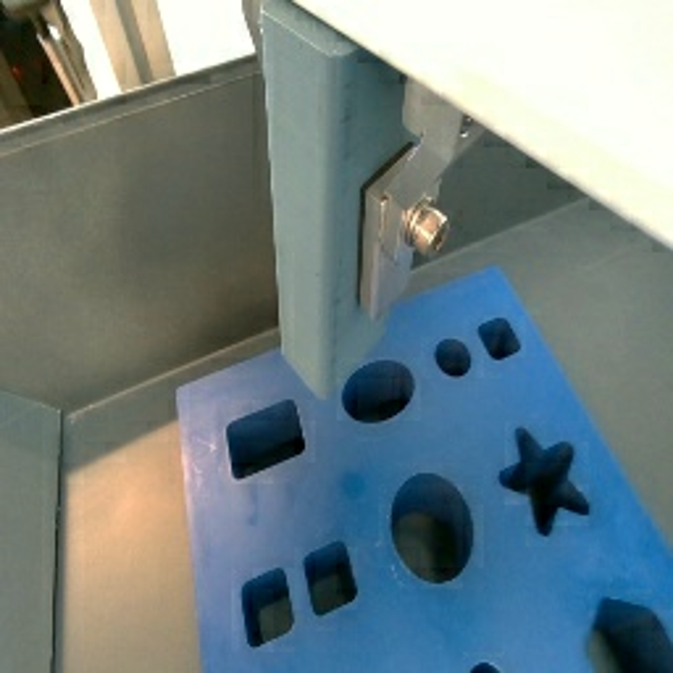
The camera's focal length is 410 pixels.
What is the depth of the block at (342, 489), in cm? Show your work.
Real size ≈ 23.4 cm
Endpoints: (186, 504), (616, 463)
Size in pixels = √((616 − 186)² + (504 − 463)²) = 432 px
Distance from the camera = focal length × real size / size in pixels = 410 × 23.4 / 432 = 22.2 cm
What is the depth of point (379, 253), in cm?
11.8
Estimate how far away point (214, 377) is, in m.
0.259
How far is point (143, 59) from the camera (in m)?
0.275
